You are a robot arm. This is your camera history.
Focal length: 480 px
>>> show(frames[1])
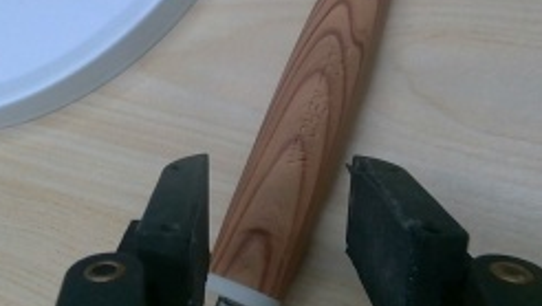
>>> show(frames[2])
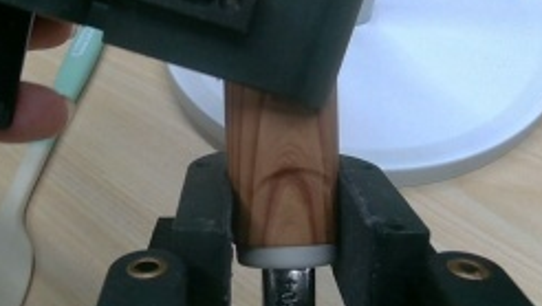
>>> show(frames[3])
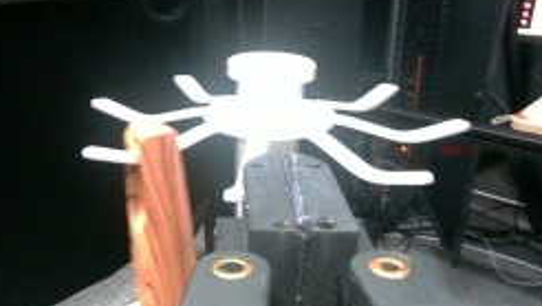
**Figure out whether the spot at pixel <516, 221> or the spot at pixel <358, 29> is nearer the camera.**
the spot at pixel <358, 29>

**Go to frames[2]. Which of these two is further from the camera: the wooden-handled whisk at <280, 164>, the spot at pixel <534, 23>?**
the spot at pixel <534, 23>

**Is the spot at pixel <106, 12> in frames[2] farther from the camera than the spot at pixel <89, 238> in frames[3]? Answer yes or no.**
no

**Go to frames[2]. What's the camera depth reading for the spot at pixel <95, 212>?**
20.1 centimetres

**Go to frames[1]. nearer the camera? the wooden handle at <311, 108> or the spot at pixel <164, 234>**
the spot at pixel <164, 234>

